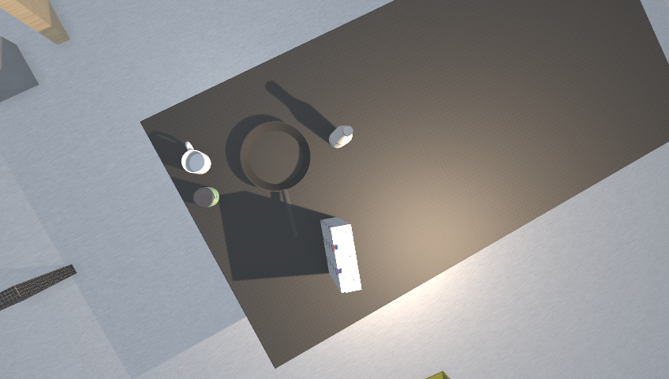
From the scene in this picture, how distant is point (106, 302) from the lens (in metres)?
2.053

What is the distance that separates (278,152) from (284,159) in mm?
31

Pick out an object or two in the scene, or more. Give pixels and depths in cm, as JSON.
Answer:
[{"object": "mug", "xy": [195, 160], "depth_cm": 140.7}, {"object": "box", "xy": [341, 254], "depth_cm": 119.0}, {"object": "pan", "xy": [277, 160], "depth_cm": 144.4}, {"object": "can", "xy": [205, 197], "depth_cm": 129.7}]

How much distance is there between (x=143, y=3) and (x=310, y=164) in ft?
4.539

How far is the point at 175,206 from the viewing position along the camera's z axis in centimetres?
209.7

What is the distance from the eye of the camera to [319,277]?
1.470 meters

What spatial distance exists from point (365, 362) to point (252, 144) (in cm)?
142.5

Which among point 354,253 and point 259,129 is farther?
point 259,129

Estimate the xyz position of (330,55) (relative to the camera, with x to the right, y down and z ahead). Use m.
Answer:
(-0.015, -0.477, 1.472)

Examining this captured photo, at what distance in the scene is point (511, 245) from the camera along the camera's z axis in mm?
2348

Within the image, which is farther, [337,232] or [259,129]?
[259,129]

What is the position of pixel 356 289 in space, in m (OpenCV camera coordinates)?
(0.065, 0.289, 1.197)

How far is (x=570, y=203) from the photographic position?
2397 mm

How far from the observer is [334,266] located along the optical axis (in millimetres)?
1243

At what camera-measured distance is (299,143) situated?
1.451 m

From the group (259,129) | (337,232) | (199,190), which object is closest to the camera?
(337,232)

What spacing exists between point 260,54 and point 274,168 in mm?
963

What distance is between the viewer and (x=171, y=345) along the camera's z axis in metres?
2.097
